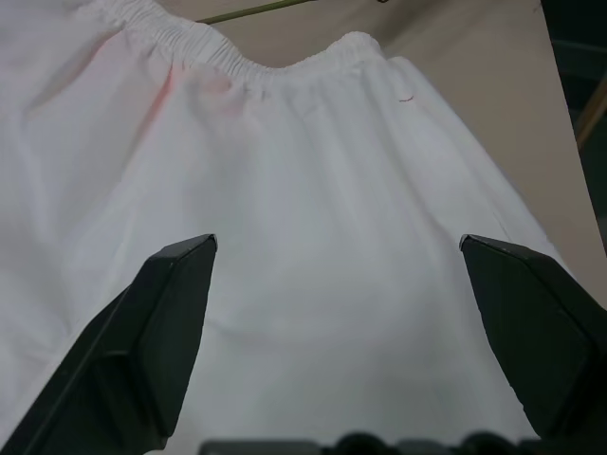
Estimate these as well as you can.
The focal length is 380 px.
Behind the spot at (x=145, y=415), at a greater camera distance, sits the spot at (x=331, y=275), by 0.109 metres.
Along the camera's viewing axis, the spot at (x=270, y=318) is 0.165 metres out.
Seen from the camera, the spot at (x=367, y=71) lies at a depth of 0.247 metres.
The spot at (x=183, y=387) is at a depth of 0.076 metres.
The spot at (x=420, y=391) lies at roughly 0.141 metres from the camera.
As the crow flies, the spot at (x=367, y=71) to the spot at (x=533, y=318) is 0.212 metres.
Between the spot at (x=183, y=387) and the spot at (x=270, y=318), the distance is 0.089 metres.
